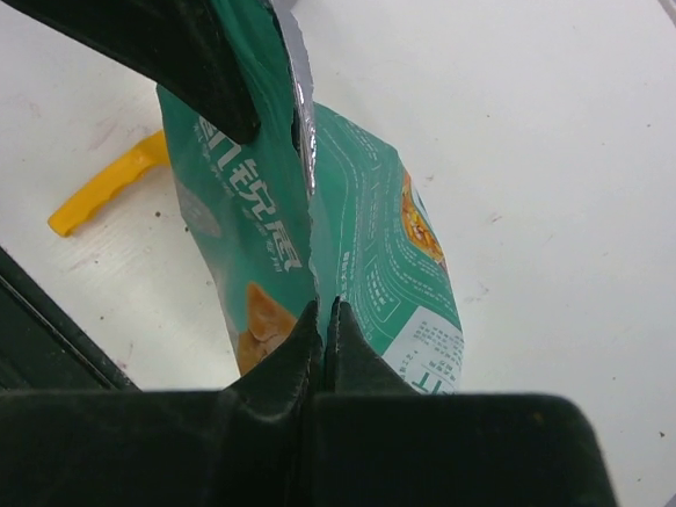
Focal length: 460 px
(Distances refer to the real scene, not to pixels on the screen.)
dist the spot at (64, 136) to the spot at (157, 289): 16.7cm
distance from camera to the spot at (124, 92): 43.5cm
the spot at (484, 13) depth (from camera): 47.9cm
